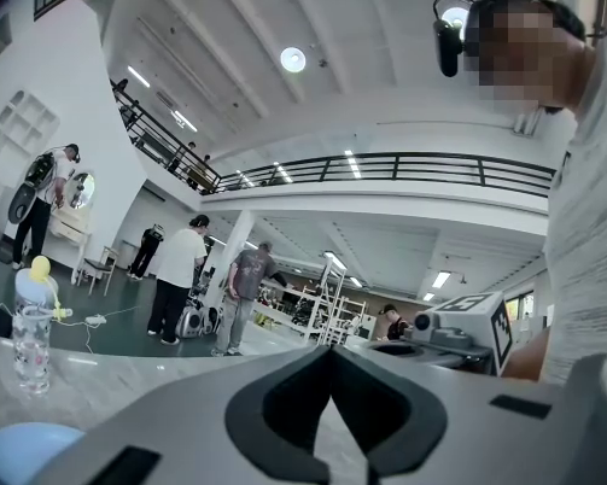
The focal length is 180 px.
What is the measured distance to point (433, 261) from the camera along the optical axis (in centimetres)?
290.5

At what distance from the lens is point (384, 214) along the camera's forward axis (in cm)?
213.1

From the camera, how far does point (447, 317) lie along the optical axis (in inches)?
5.39

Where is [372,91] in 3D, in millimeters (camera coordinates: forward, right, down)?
(3846, 1663, -4044)

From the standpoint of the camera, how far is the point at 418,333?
0.503 feet

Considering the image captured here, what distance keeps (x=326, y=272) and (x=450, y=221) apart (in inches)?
64.39

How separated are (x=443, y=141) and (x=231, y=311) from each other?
4.719m

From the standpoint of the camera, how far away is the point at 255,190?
11.923ft

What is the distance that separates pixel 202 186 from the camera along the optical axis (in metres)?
5.250

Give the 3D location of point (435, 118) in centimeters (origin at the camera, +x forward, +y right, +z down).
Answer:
(289.1, 268.4, -272.6)

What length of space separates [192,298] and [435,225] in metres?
3.856

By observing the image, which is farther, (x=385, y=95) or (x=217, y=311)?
(x=385, y=95)

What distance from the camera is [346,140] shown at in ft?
17.442

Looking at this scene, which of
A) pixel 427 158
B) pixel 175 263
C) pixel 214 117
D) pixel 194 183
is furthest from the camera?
pixel 214 117

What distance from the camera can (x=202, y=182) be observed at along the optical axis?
5.177m

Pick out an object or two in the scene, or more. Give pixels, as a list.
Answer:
- plate [16, 456]
- bottle [33, 326]

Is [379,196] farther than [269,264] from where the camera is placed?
No

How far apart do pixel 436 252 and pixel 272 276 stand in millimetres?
2734
